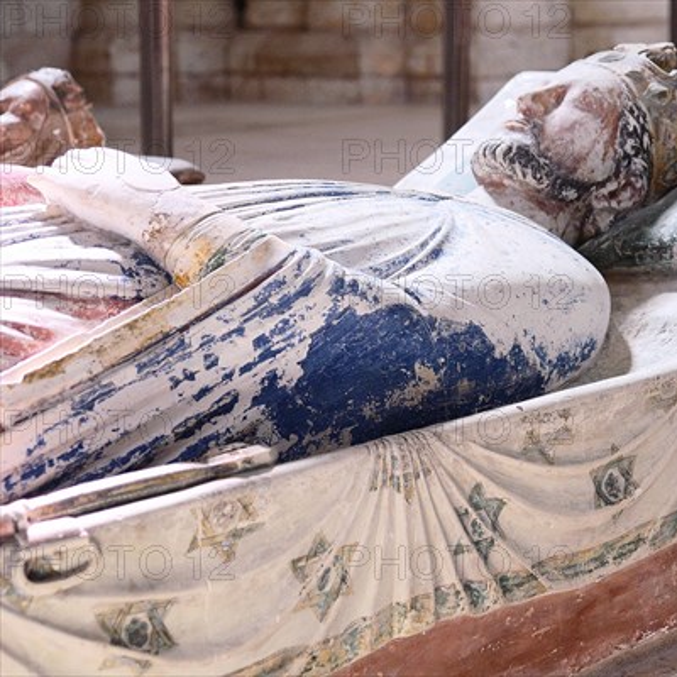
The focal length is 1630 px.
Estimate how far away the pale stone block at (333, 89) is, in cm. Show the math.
Opposite edges: (307, 91), (361, 91)
True size ≈ 34.4 cm
Apparent size = 361 - 307 = 54 px
Depth = focal length * true size / apparent size = 1630 * 34.4 / 54 = 1038.4 cm
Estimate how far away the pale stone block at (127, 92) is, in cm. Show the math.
Opposite edges: (125, 76), (125, 105)
True size ≈ 18.3 cm
Apparent size = 105 - 76 = 29 px
Depth = focal length * true size / apparent size = 1630 * 18.3 / 29 = 1028.6 cm
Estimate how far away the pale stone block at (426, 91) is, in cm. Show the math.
Opposite edges: (404, 88), (444, 88)
True size ≈ 25.0 cm
Apparent size = 444 - 404 = 40 px
Depth = focal length * true size / apparent size = 1630 * 25.0 / 40 = 1018.8 cm
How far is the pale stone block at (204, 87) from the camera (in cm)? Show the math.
Opposite edges: (173, 90), (227, 87)
True size ≈ 36.1 cm
Apparent size = sqrt((227 - 173)^2 + (90 - 87)^2) = 54 px
Depth = focal length * true size / apparent size = 1630 * 36.1 / 54 = 1089.7 cm
